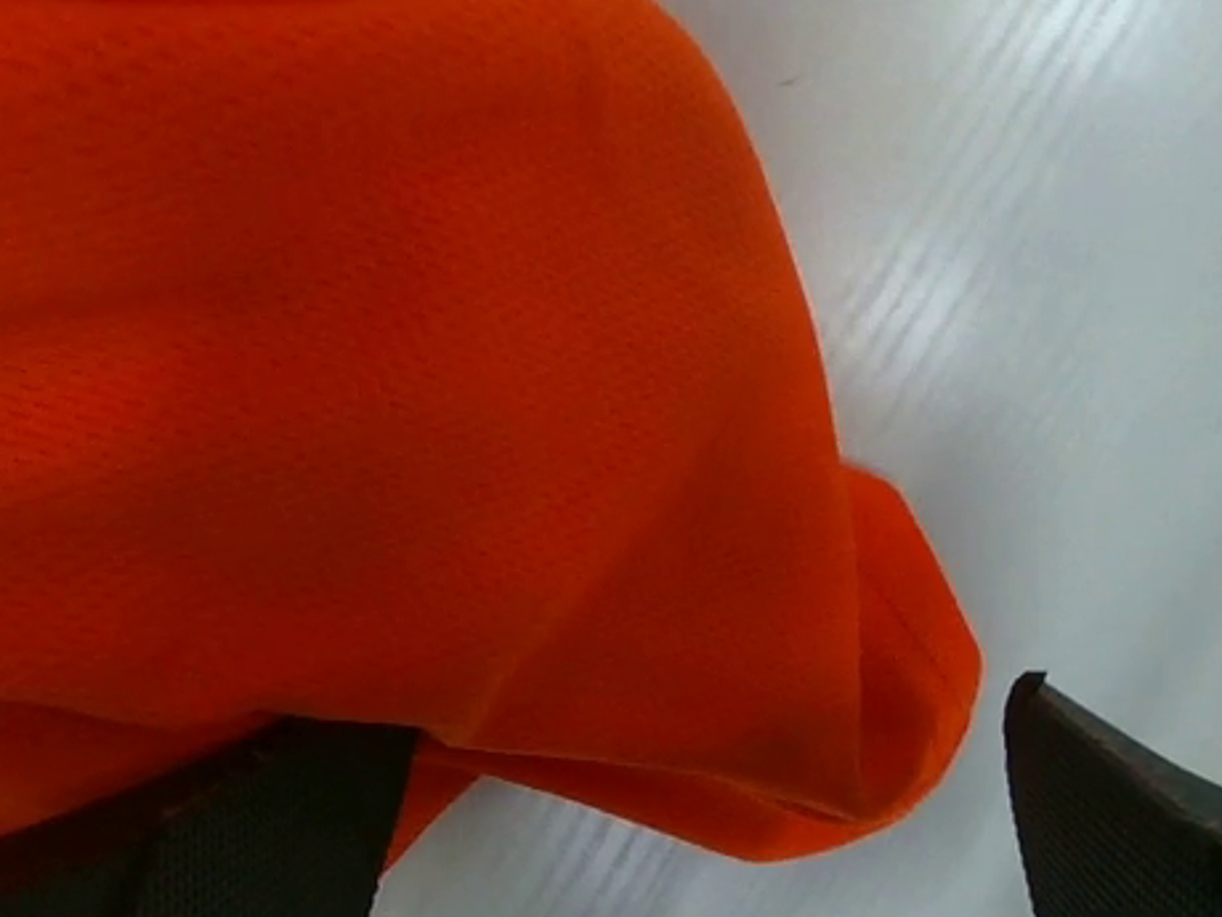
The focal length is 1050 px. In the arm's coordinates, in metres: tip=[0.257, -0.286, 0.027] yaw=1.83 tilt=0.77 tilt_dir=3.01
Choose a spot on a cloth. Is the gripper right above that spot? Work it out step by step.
Cloth: at (357, 357)
Where the gripper would land: (701, 695)
Error right in the image ≈ -0.044 m
Error up in the image ≈ 0.046 m
Image right, in the arm's axes = (cos(yaw), sin(yaw)) = (cos(1.83), sin(1.83)) = (-0.256, 0.967)
Image up, in the arm's axes = (-sin(yaw), cos(yaw)) = (-0.967, -0.256)
Move = error right * image right + error up * image up = -0.044 * (-0.256, 0.967) + 0.046 * (-0.967, -0.256) = (-0.033, -0.054) m
Target = tip + move = (0.257, -0.286) + (-0.033, -0.054) = (0.224, -0.340) m
Length of the move = sqrt((-0.033)^2 + (-0.054)^2) = 0.063 m
Lined up (within 0.02 m)? 0.063 >= 0.02, so no
